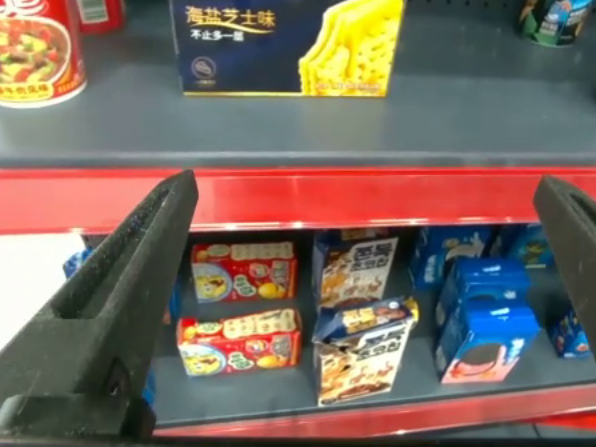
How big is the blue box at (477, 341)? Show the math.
Physical size ≈ 11.8 cm
Opposite edges: (439, 341), (531, 341)
Size in the image = 531 − 439 = 92 px
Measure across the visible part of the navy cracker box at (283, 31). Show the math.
Physical size ≈ 15.4 cm
Opposite edges: (174, 31), (398, 31)
Size in the image = 398 − 174 = 224 px
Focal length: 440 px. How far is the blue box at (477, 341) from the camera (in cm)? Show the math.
Distance from the camera = focal length × physical size ÷ size in the image = 440 × 11.8 ÷ 92 = 56.4 cm
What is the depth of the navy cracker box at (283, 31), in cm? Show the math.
Distance from the camera = focal length × physical size ÷ size in the image = 440 × 15.4 ÷ 224 = 30.2 cm
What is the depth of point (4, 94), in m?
0.279
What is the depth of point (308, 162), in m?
0.279
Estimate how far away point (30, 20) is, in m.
0.254
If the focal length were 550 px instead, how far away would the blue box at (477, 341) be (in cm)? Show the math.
Distance from the camera = focal length × physical size ÷ size in the image = 550 × 11.8 ÷ 92 = 70.5 cm
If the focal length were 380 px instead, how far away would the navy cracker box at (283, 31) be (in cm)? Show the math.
Distance from the camera = focal length × physical size ÷ size in the image = 380 × 15.4 ÷ 224 = 26.1 cm
